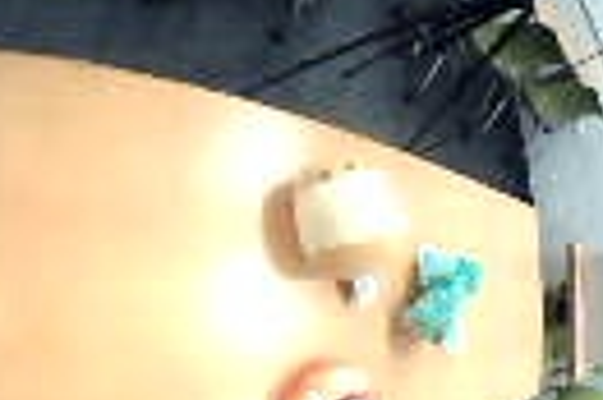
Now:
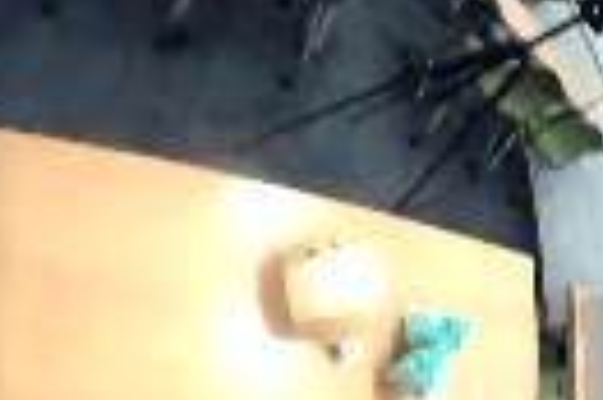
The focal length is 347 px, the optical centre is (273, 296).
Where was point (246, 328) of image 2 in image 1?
[250, 263]
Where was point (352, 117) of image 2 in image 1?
[345, 70]
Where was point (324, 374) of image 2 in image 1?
[335, 314]
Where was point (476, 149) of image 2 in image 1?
[469, 109]
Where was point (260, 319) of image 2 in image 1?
[266, 252]
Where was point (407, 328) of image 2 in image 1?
[421, 269]
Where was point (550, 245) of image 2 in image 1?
[544, 209]
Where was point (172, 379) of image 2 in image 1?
[172, 318]
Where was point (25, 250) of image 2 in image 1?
[4, 176]
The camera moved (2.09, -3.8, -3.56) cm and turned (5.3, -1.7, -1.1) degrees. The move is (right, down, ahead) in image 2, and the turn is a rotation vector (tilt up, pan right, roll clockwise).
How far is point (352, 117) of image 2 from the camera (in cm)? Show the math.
Same point in image 1: (345, 70)
Lens distortion: too large to triangulate
Depth ≈ 150.4 cm
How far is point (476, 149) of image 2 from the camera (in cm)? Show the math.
Same point in image 1: (469, 109)
Lens distortion: too large to triangulate
Depth ≈ 202.3 cm
